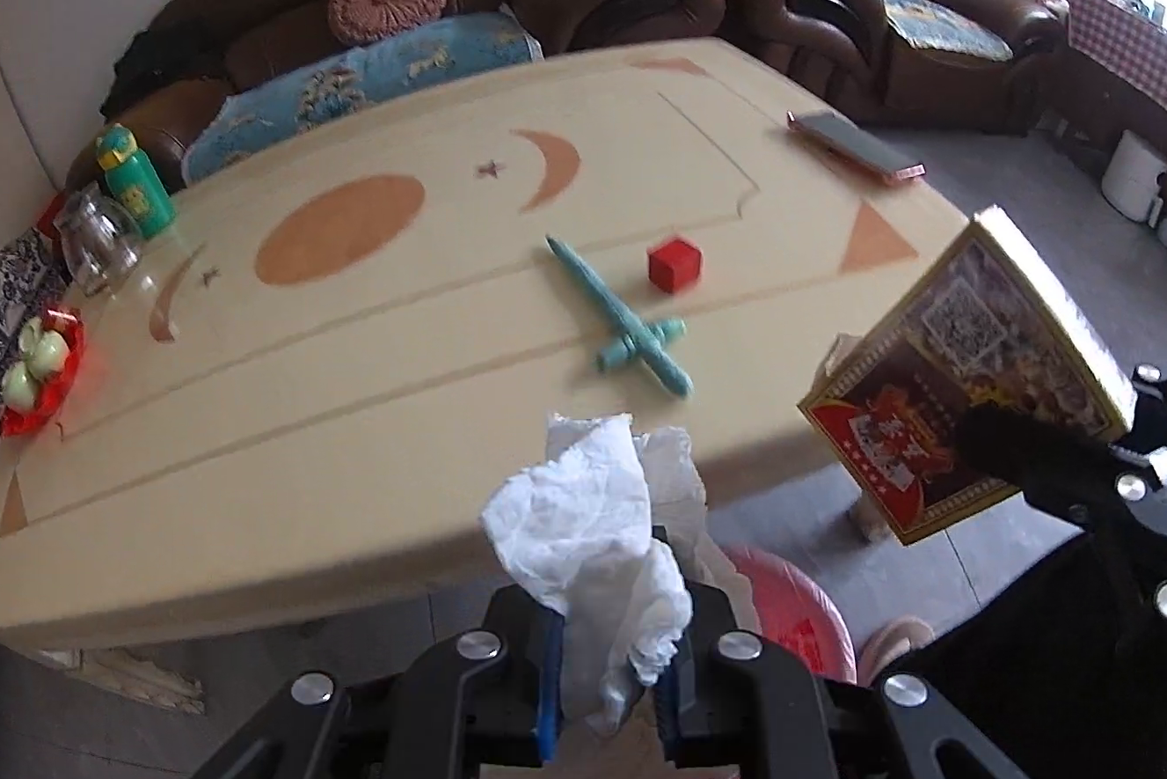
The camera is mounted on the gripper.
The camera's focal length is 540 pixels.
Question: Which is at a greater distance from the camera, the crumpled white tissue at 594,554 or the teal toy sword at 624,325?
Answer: the teal toy sword

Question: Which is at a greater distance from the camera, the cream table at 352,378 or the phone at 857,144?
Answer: the phone

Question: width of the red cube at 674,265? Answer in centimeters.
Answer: 4.0cm

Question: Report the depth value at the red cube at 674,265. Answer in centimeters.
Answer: 38.2cm

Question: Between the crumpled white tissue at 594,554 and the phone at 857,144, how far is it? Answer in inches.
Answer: 23.6in

